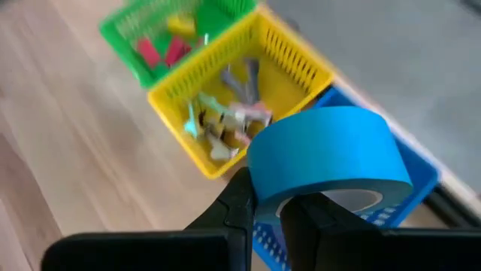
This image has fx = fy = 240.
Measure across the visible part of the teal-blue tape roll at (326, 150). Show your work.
Physical span: about 5.2 cm
Edges: (250, 171), (398, 152)
Span in pixels = sqrt((398 - 250)^2 + (171 - 152)^2) = 149 px
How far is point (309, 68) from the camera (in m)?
0.244
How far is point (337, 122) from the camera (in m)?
0.076
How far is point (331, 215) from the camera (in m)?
0.064
